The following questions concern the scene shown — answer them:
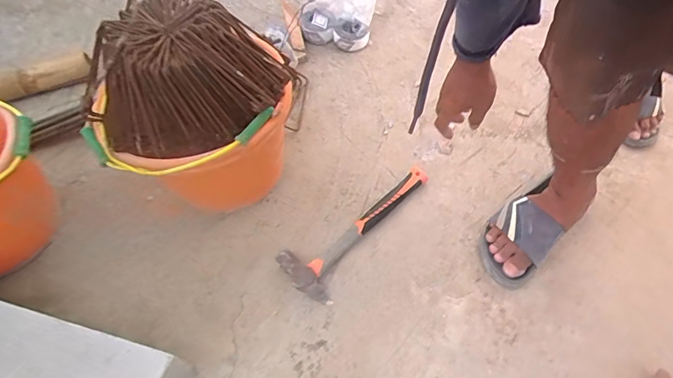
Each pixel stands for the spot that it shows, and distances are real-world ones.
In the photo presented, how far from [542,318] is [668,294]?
246 millimetres

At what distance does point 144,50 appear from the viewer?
599mm

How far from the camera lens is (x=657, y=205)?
0.798 metres

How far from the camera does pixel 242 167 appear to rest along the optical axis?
2.280 feet

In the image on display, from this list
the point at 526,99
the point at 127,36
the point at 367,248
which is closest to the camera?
the point at 127,36

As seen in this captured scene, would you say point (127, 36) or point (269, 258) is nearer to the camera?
point (127, 36)

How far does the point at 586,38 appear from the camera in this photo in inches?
14.47

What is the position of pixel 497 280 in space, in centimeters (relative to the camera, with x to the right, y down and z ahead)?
(28.5, 16.1, 72.6)

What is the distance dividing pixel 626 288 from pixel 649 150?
1.158 feet

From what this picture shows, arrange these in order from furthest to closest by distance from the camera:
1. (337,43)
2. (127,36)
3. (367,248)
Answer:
(337,43), (367,248), (127,36)

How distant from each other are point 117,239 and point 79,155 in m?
0.321

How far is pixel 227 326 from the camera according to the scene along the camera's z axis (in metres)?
0.742

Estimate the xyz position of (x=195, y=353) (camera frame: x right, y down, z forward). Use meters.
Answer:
(-0.217, 0.258, 0.711)

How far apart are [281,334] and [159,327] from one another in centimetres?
19.4

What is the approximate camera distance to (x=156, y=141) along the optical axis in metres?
0.652

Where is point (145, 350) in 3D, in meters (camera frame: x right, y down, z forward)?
(-0.260, 0.223, 0.634)

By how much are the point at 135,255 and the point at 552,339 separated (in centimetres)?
74.0

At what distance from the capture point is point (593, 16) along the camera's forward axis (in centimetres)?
36.5

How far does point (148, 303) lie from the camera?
772 millimetres

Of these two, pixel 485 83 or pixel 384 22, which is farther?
pixel 384 22

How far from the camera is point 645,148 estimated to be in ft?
2.860

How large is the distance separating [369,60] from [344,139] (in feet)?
0.833

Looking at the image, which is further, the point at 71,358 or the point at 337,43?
the point at 337,43
